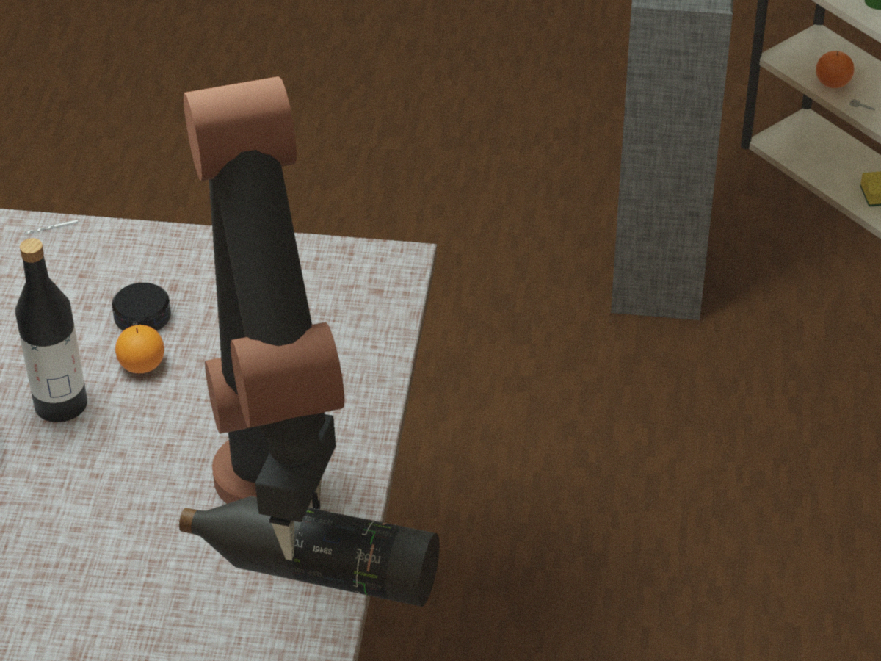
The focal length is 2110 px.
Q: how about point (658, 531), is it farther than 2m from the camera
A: yes
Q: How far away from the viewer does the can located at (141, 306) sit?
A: 3.11m
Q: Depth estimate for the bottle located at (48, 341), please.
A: 2.88m
